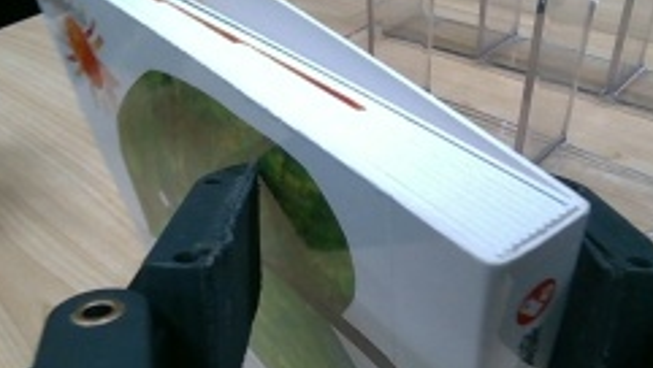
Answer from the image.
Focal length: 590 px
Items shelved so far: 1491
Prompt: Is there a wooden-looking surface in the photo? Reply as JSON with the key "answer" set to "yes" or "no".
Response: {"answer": "yes"}

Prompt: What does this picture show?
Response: A dark gripper holds a thick white book-like object with a green picture on its side above a light wooden surface, with clear plastic holders in the background.

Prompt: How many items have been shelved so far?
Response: So far, 1491 items have been shelved.

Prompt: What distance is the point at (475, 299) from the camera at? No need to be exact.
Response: Around 68 millimeters.

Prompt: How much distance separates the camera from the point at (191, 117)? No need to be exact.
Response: About 129 millimeters.

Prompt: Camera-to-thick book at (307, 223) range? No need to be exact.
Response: Depth: 94 millimeters.

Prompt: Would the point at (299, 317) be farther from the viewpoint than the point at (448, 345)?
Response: yes

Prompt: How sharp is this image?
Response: The image is somewhat soft and blurry, with little fine detail.

